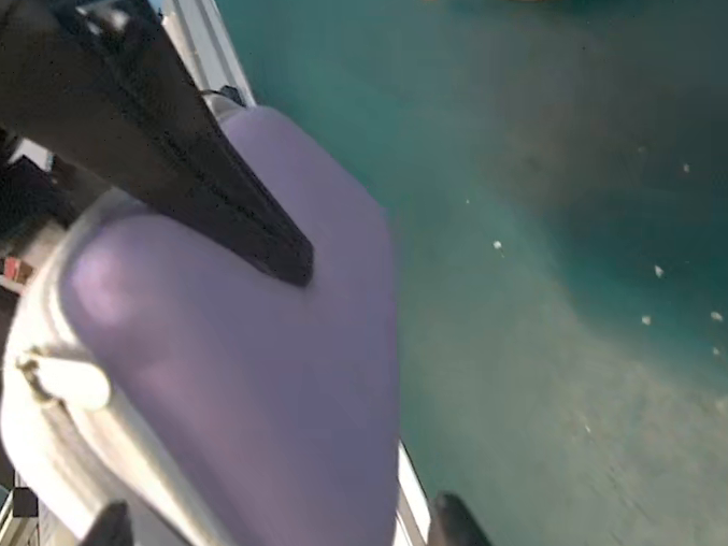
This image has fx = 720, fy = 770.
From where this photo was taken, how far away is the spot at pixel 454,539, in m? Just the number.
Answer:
0.093
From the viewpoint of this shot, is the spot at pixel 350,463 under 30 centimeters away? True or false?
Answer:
true
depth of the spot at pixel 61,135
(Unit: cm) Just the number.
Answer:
12.3
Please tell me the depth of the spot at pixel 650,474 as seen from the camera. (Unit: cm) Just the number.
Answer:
26.7
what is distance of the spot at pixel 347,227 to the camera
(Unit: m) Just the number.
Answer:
0.186
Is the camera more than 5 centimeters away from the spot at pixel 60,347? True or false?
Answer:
true
